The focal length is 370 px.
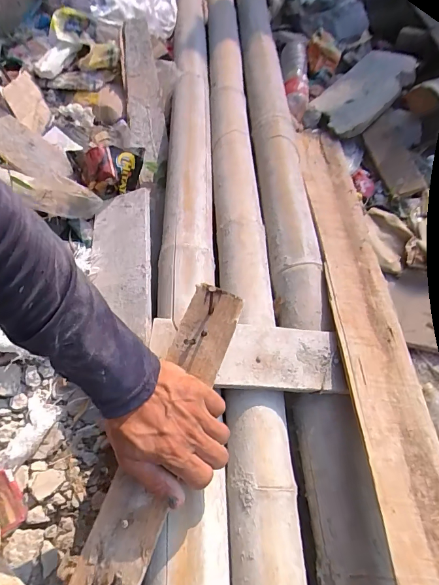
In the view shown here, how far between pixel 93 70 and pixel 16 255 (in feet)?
2.539

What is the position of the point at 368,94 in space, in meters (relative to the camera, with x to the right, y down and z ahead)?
(0.373, -0.494, 0.928)

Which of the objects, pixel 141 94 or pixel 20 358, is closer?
pixel 20 358

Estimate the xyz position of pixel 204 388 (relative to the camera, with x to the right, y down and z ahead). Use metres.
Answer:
(-0.015, 0.098, 0.377)

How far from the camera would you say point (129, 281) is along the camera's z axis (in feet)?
1.845

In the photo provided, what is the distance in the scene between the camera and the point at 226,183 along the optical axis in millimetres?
653

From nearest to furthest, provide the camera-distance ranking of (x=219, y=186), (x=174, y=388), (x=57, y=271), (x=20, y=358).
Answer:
(x=57, y=271)
(x=174, y=388)
(x=20, y=358)
(x=219, y=186)

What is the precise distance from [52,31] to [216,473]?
1.020m

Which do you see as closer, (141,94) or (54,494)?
(54,494)

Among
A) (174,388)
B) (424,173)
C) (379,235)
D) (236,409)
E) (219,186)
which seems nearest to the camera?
(174,388)

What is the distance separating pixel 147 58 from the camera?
87.0 centimetres

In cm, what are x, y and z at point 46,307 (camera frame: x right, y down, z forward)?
(-13.6, 1.2, 29.2)

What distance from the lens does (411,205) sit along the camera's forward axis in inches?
32.65

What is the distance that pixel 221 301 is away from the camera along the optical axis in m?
0.424

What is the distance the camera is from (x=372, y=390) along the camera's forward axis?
1.383ft

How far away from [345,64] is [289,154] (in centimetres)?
54.6

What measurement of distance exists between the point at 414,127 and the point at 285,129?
399 mm

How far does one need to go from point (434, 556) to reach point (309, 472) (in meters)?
0.145

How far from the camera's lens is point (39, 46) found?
0.909 metres

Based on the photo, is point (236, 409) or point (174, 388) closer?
point (174, 388)

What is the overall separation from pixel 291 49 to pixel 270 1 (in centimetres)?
28.9

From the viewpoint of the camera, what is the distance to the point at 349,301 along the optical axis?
513 millimetres

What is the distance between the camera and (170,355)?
40.9 centimetres
